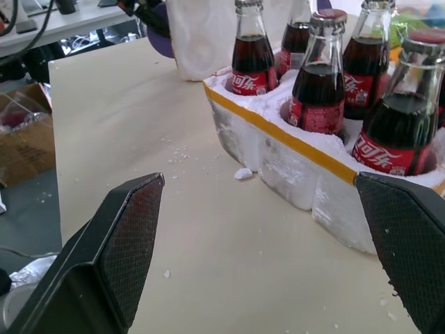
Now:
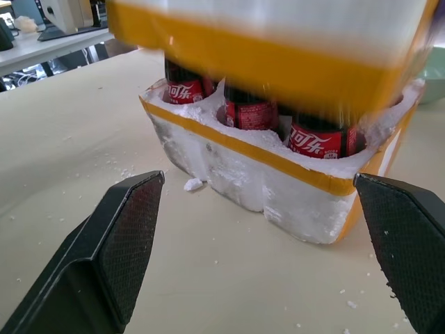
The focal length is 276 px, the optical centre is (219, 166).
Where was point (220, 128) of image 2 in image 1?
[283, 126]
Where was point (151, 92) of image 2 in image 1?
[215, 79]
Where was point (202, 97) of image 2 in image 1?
[266, 89]
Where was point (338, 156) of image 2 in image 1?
[405, 173]
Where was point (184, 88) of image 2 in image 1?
[249, 79]
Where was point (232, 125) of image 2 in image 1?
[295, 124]
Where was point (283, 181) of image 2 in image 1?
[341, 188]
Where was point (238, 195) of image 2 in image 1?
[289, 191]
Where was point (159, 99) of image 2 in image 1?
[222, 87]
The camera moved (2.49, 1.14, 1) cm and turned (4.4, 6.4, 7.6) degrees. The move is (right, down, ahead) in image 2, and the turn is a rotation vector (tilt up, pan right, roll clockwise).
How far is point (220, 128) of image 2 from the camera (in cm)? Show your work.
In image 1: (283, 126)
Lens distortion: small
With the camera's turn undone = (283, 126) rotated by (-4.4, -6.4, -7.6) degrees = (247, 142)
Parallax in x = 247 - 220 = 27 px
Pixels from centre = 247 - 219 = 28 px
Depth = (focal length · move right - pixels from centre · move ahead) / parallax = (276 · 2.49 - 28 · 1) / 27 = (687.24 - 28) / 27 = 659.24 / 27 = 24.4 cm
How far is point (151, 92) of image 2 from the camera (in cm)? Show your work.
In image 1: (215, 79)
Lens distortion: small
With the camera's turn undone = (215, 79) rotated by (-4.4, -6.4, -7.6) degrees = (174, 104)
Parallax in x = 174 - 151 = 23 px
Pixels from centre = 174 - 219 = -45 px
Depth = (focal length · move right - pixels from centre · move ahead) / parallax = (276 · 2.49 - (-45) · 1) / 23 = (687.24 - (-45)) / 23 = 732.24 / 23 = 31.8 cm
